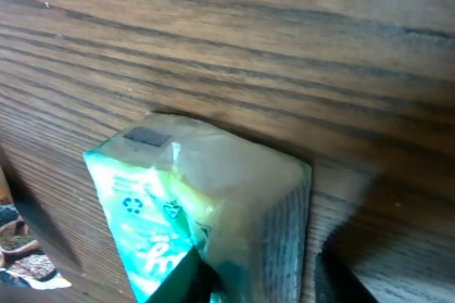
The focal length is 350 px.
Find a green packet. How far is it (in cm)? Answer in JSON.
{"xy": [201, 189], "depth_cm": 7.4}
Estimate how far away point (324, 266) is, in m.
0.083
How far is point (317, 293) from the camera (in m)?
0.095
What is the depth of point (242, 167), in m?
0.079
